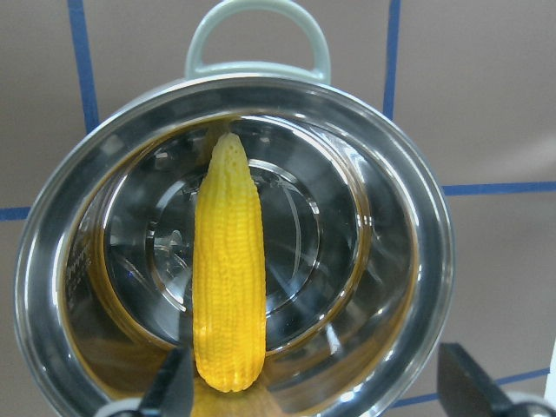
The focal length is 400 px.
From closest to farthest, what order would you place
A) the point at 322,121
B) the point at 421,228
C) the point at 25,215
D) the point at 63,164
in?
1. the point at 63,164
2. the point at 322,121
3. the point at 421,228
4. the point at 25,215

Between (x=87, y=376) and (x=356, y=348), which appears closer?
(x=87, y=376)

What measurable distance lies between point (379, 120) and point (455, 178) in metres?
0.207

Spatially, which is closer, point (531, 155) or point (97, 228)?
point (97, 228)

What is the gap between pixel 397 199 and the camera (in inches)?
9.60

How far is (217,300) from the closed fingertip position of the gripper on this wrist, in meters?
0.114

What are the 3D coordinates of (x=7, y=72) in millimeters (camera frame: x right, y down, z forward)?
(-189, -93, 275)

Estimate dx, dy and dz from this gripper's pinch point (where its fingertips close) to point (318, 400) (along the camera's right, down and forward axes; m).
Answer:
(0.013, 0.073, 0.112)

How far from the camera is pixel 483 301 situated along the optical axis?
42.5 cm

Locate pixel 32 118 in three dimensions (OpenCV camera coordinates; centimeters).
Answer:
(-17.8, -6.4, 28.6)

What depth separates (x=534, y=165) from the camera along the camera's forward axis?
0.393m

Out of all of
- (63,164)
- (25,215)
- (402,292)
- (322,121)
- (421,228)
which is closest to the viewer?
(63,164)

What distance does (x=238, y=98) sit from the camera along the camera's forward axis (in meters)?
0.188

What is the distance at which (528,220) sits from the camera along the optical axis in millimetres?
409

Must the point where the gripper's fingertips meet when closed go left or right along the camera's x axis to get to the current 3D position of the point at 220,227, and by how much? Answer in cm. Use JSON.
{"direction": "left", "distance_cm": 5.0}

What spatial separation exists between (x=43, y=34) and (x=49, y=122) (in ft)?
0.194

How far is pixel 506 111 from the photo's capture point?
37.0 centimetres

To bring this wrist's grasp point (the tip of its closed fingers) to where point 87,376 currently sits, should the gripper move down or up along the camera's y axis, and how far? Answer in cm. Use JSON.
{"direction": "down", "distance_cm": 3.4}

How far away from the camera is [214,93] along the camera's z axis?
18.3cm

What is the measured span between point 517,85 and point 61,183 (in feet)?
1.240

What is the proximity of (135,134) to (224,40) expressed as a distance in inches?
5.98

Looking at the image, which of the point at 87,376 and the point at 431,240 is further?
the point at 431,240

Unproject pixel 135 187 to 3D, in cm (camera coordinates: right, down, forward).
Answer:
(-9.9, -1.4, 27.3)

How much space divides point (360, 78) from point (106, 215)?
0.223 metres

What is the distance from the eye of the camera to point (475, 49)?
347mm

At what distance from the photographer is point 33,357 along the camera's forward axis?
198 mm

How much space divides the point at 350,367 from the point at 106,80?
0.879ft
